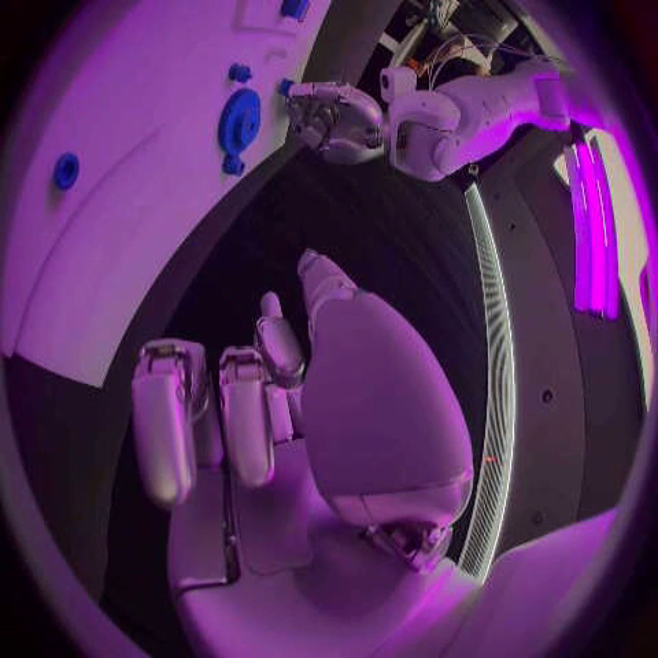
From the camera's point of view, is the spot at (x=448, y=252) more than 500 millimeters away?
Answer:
yes
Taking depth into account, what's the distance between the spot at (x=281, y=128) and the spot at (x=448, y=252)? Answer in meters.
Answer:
1.320 meters
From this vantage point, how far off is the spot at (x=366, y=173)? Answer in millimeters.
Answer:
953 millimeters
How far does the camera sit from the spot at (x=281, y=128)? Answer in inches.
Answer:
8.9 inches
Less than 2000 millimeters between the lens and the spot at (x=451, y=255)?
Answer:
yes
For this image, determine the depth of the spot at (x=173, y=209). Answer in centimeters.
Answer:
12.5 centimeters
